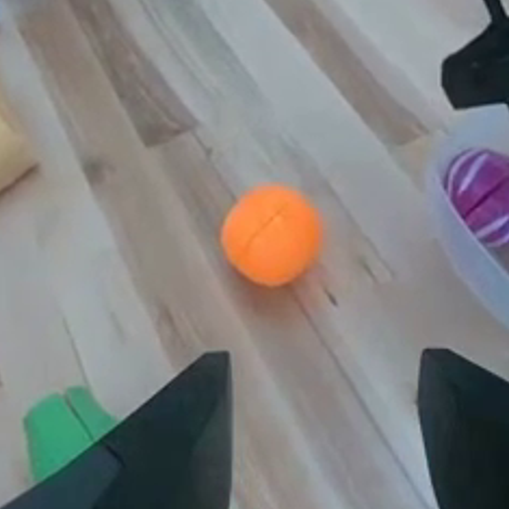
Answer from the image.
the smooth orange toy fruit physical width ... 0.052 meters
